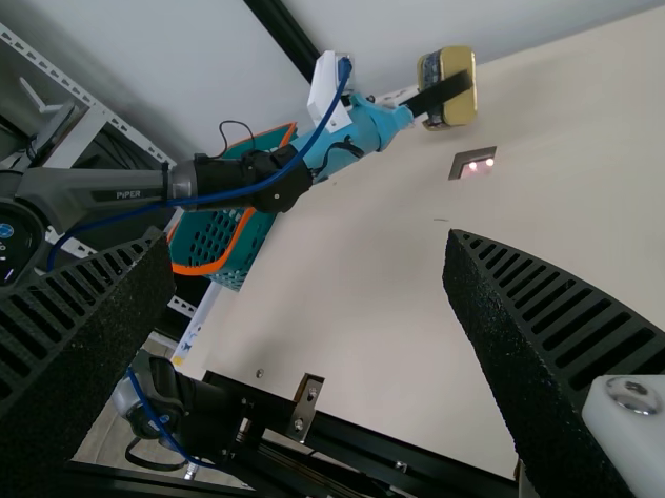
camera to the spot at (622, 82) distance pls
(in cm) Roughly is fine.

50 cm

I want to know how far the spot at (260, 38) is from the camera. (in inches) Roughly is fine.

35 in

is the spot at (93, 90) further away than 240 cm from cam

no

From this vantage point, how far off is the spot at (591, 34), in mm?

580 mm

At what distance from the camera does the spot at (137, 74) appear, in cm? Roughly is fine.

116 cm

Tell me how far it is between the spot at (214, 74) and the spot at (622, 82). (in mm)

881 mm

